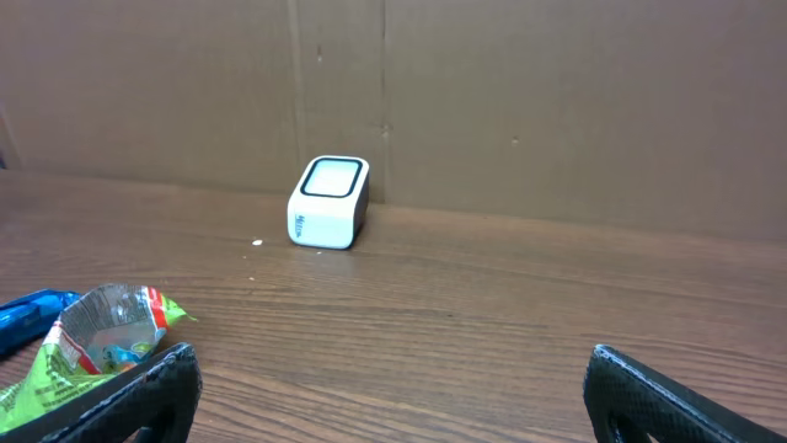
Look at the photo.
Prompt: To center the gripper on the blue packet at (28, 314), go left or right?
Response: Left, that's it.

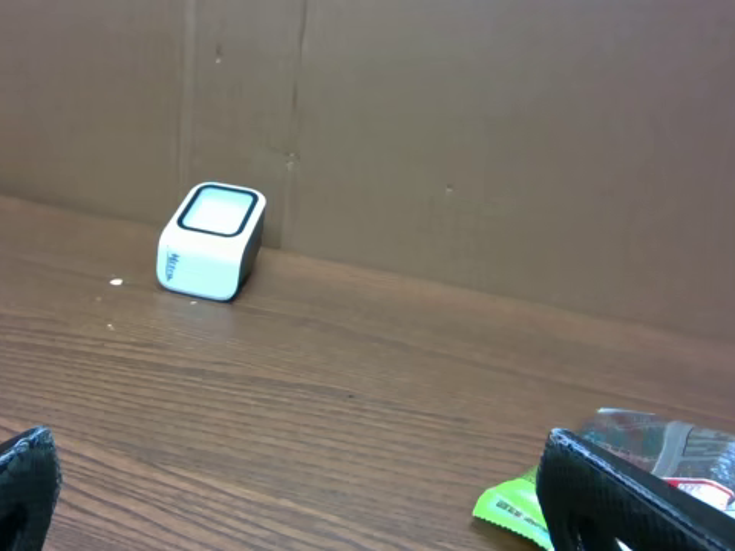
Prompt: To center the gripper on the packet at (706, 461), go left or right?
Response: Right, that's it.

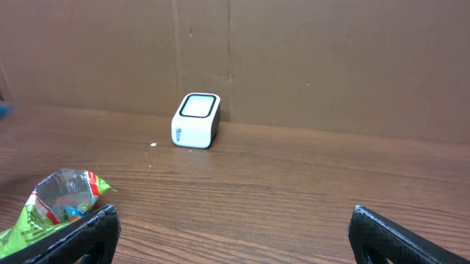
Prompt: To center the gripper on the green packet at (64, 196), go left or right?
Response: Left, that's it.

